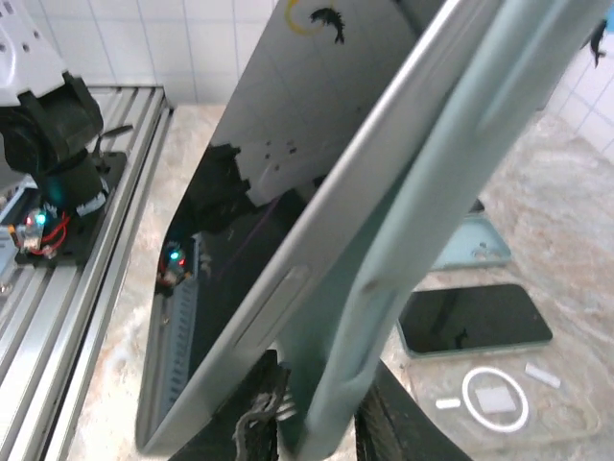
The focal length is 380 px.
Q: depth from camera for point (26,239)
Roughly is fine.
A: 15 in
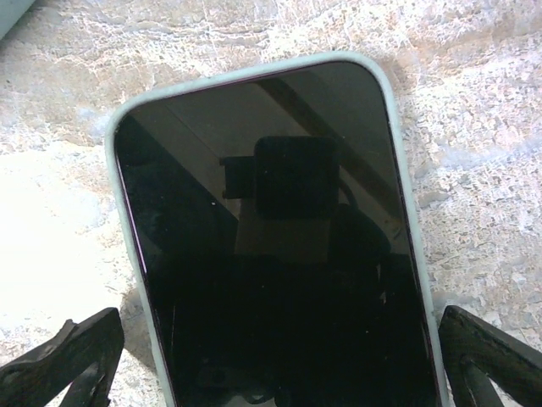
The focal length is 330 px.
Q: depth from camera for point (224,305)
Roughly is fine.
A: 3 in
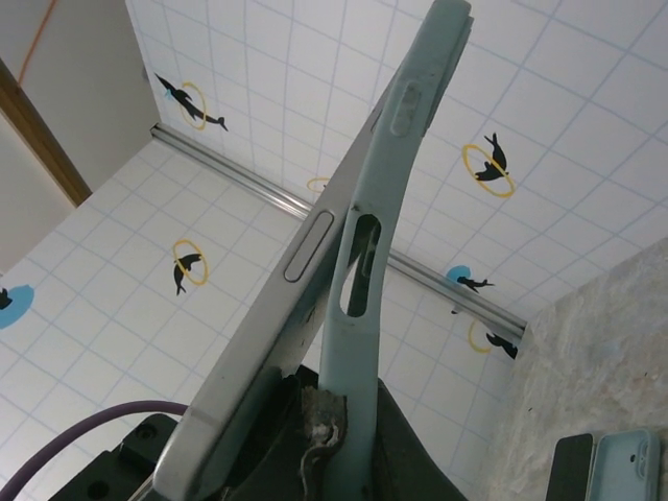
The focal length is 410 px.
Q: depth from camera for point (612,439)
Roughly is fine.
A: 17 in
